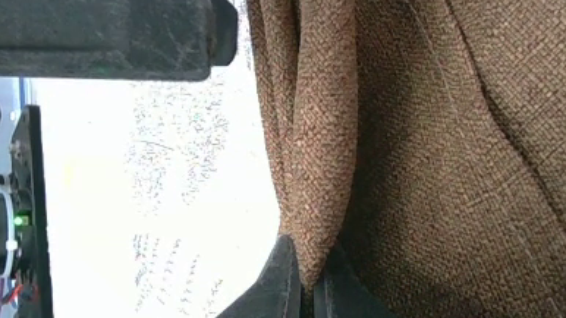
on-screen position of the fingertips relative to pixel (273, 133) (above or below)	below
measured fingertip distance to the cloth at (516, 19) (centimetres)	7.4
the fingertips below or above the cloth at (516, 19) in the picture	below
